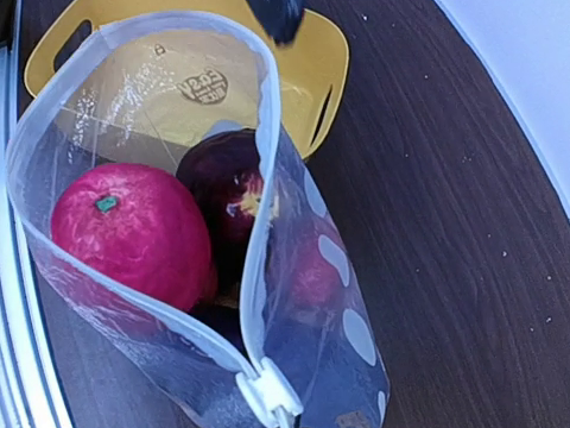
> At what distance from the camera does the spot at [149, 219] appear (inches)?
5.3
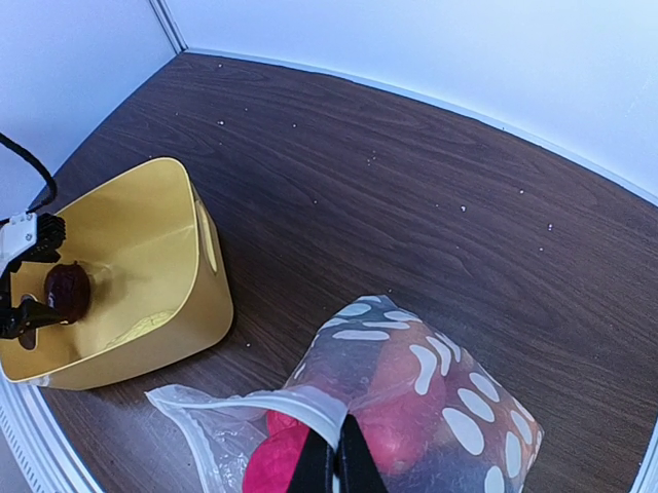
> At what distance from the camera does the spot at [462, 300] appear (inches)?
13.6
